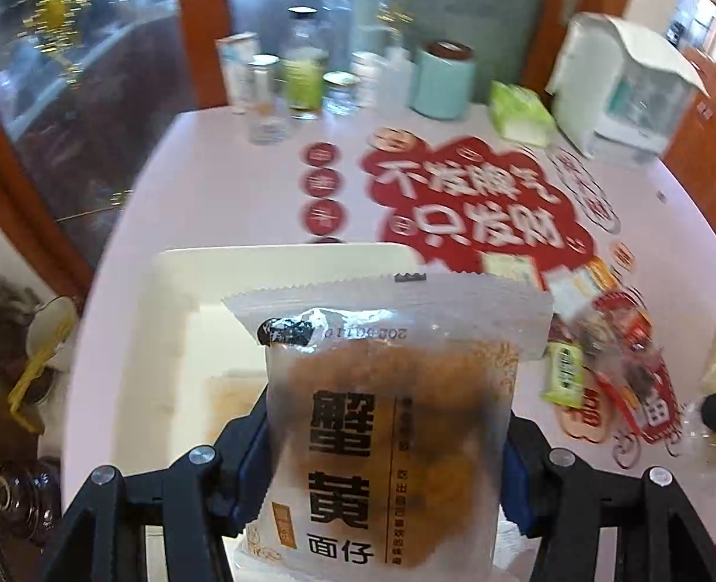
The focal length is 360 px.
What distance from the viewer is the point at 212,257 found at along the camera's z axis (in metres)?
0.30

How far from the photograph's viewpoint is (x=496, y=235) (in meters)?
0.44

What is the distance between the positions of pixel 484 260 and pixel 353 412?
0.34 meters

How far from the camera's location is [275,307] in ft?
0.38

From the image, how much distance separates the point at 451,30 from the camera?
539 mm

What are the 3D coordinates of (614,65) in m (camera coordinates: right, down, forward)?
(0.423, -0.384, 0.395)

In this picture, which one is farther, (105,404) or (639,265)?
(639,265)

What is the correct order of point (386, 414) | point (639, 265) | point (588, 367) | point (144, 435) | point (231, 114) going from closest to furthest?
1. point (386, 414)
2. point (144, 435)
3. point (588, 367)
4. point (639, 265)
5. point (231, 114)

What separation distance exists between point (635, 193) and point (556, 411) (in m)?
0.51

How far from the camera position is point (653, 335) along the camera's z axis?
32.6 centimetres

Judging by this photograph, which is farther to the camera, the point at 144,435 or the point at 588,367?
the point at 588,367

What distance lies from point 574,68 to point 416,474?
2.429 feet

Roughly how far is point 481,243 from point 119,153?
1151 millimetres

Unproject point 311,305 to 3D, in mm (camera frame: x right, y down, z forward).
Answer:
(-14, 5, 112)

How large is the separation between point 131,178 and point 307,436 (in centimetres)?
105.7

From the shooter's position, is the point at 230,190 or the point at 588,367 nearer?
the point at 588,367

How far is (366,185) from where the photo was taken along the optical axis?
0.48m

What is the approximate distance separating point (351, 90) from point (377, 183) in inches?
8.64

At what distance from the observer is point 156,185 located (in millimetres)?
473

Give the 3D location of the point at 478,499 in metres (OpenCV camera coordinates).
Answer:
(0.033, 0.058, 0.084)

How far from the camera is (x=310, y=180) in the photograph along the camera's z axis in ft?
1.57

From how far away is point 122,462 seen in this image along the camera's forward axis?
0.20 m

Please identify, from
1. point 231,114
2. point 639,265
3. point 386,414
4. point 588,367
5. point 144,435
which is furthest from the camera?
point 231,114
